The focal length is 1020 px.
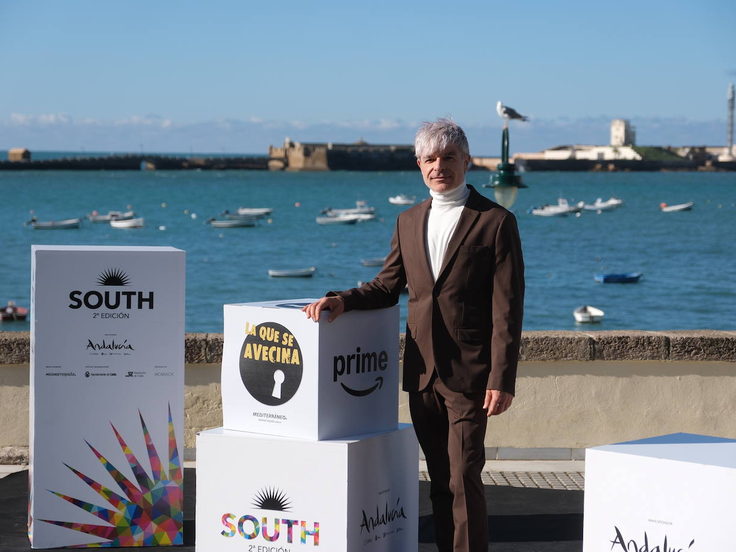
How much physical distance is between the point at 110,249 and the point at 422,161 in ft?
5.57

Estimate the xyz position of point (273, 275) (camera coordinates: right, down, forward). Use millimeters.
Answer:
(-4542, -14, 49093)

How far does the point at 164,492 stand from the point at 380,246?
59.3m

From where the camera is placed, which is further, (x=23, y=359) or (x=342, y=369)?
(x=23, y=359)

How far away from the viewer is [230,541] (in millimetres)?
4589

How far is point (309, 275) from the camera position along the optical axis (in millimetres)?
49605

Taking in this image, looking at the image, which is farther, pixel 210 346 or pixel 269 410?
pixel 210 346

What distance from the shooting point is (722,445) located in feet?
13.7

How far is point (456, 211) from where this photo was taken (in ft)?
14.8

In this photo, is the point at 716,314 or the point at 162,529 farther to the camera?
the point at 716,314

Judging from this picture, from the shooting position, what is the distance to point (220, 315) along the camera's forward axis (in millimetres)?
39272

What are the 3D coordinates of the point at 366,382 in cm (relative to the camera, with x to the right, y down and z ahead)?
(-1, 48, 459)

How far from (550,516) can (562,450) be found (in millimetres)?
1172

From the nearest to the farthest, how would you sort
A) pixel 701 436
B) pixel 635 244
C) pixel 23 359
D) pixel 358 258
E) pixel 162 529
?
pixel 701 436 → pixel 162 529 → pixel 23 359 → pixel 358 258 → pixel 635 244

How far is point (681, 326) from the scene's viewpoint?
39.4 metres

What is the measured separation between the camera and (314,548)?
175 inches

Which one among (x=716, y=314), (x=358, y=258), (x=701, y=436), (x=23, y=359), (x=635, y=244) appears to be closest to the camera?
(x=701, y=436)

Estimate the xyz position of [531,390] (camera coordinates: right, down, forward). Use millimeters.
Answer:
(1084, 755, 6774)

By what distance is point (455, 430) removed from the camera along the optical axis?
441 centimetres

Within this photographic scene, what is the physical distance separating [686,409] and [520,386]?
43.8 inches

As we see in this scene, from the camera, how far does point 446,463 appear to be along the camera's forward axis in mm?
4561

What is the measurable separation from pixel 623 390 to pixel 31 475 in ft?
12.4

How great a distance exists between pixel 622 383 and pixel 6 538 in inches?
154
